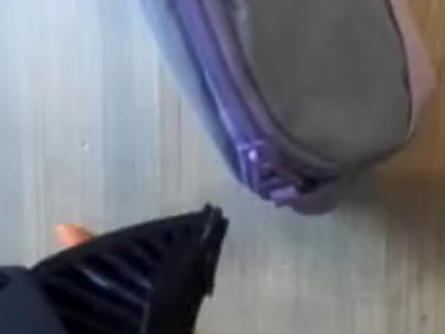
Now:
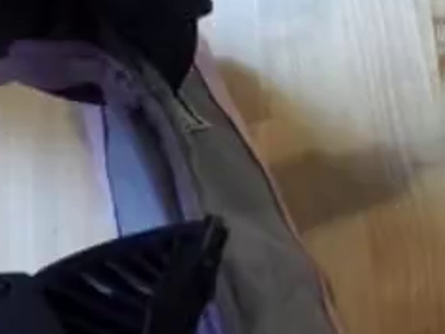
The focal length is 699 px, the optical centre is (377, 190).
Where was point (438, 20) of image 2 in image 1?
out of view
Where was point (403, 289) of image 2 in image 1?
[422, 7]
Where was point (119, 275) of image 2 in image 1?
on the gripper
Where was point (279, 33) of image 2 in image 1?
out of view
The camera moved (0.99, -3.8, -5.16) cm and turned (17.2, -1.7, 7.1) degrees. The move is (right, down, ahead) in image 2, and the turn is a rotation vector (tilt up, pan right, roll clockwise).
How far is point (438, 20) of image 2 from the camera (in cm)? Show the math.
Same point in image 1: out of view, so can't triangulate
Depth by eye ≈ 37.4 cm
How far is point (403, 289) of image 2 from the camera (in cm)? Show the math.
Same point in image 1: (422, 7)
Lens distortion: small
Corrected for the turn = (422, 7) rotated by (-17.2, 1.7, -7.1) degrees = (432, 215)
Shift in y = 215 − 289 = -74 px
Pixels from centre = 215 − 190 = 25 px
Depth = (focal length × move down − pixels from centre × move ahead) / shift = (699 × (-3.8) − 25 × (-5.16)) / (-74) = (-2656.2 − (-129)) / (-74) = -2527.2 / (-74) = 34.2 cm
